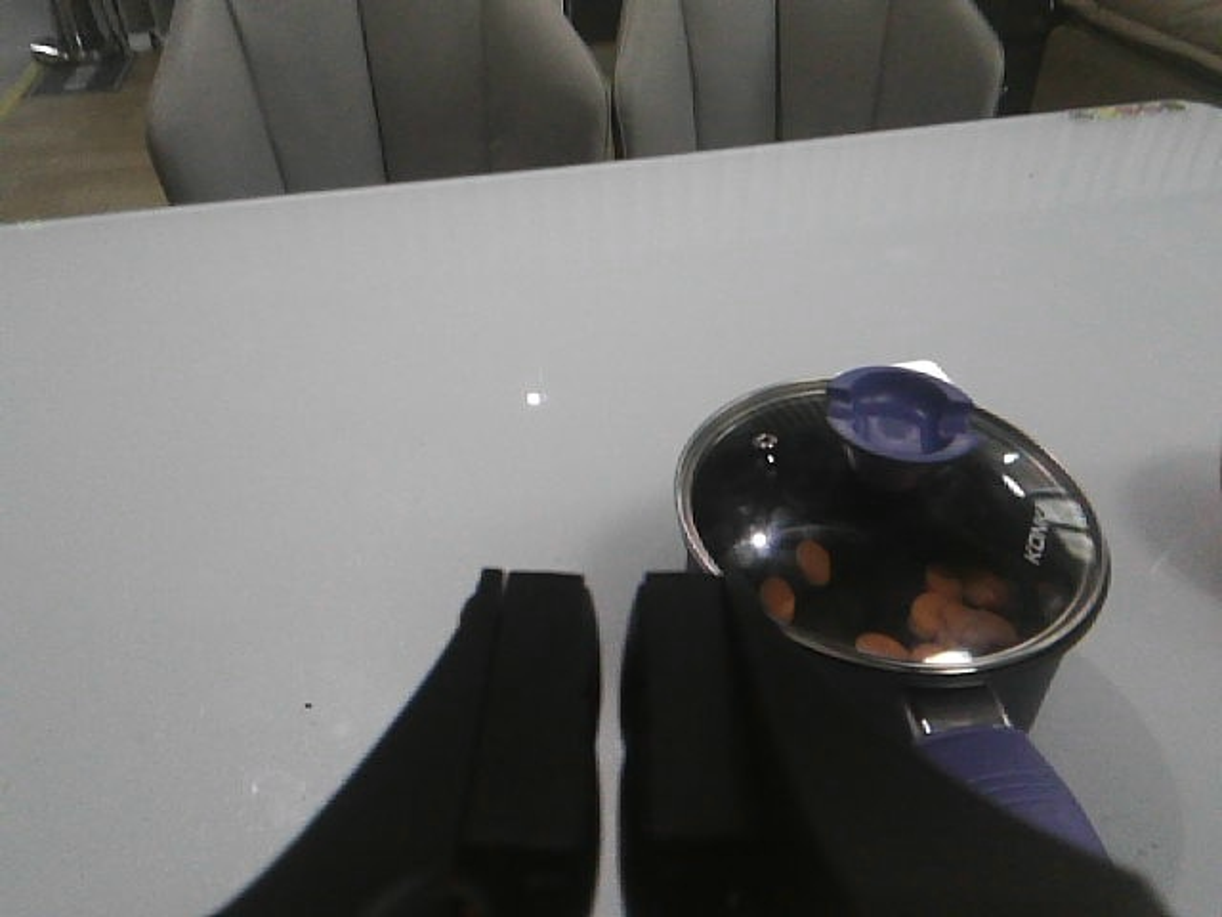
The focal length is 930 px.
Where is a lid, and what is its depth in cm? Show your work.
Position in the image: (867, 581)
Endpoints: (721, 408), (1066, 642)
Size in pixels = sqrt((1066 - 721)^2 + (642 - 408)^2) = 417 px
True size: about 17.2 cm
Distance from the camera = focal length * true size / size in pixels = 930 * 17.2 / 417 = 38.4 cm
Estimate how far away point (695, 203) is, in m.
0.831
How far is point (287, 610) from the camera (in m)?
0.465
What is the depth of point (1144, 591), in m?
0.468
